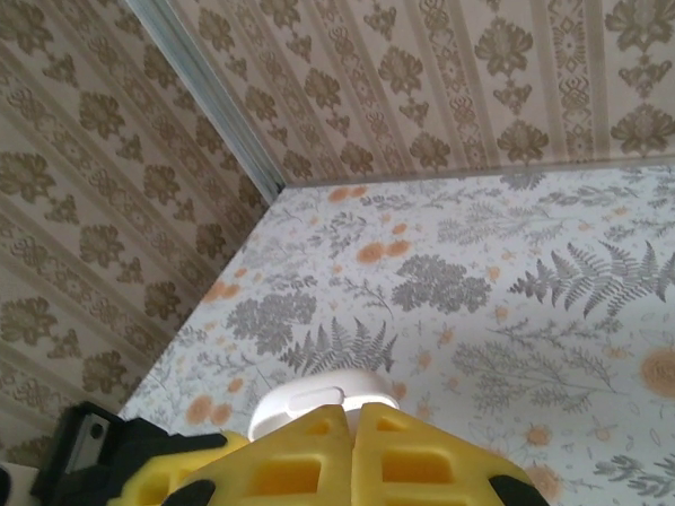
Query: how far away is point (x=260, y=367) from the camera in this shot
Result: Looks like 22.2 inches.
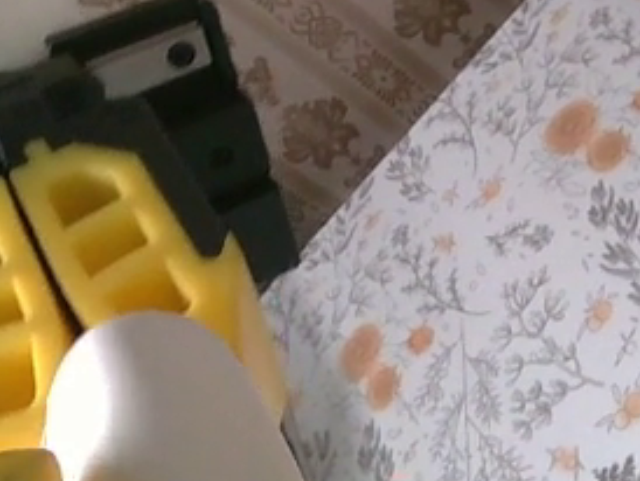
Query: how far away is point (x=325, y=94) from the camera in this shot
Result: Looks like 29.8 inches.
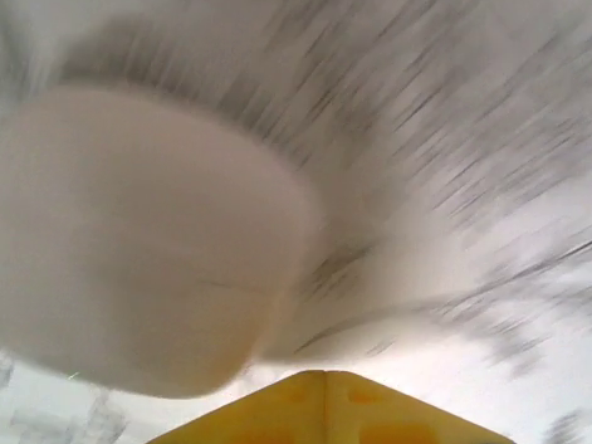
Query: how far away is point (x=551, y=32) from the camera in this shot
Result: Looks like 2.8 inches.
